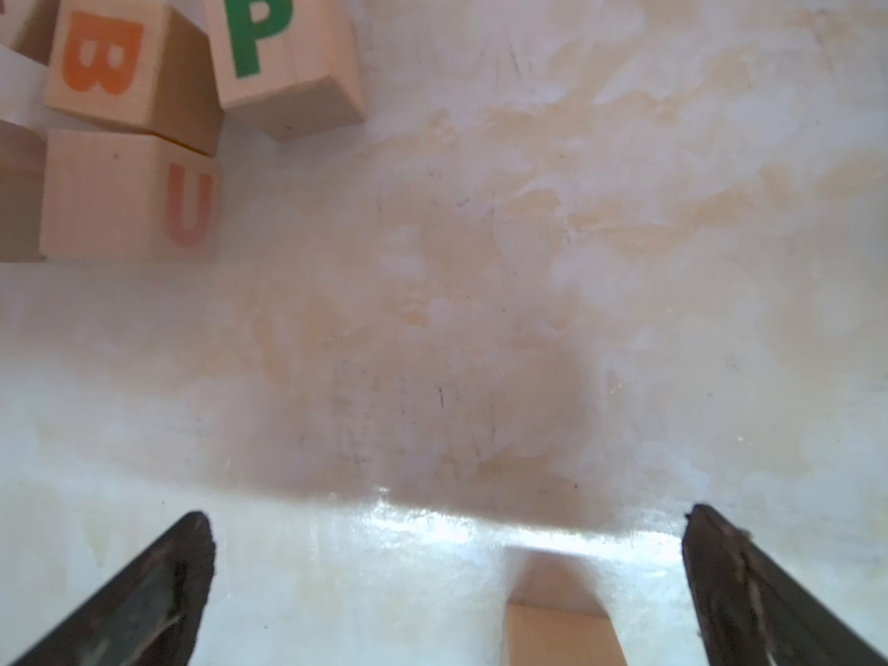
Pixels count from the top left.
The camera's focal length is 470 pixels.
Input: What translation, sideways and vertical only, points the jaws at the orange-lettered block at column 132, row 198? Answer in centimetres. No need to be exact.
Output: left 7 centimetres, up 5 centimetres
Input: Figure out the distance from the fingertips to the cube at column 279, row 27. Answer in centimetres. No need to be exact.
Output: 11 centimetres
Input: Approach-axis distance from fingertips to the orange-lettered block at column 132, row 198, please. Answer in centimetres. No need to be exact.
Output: 4 centimetres
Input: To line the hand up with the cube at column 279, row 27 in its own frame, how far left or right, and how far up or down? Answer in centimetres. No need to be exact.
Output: left 4 centimetres, up 9 centimetres
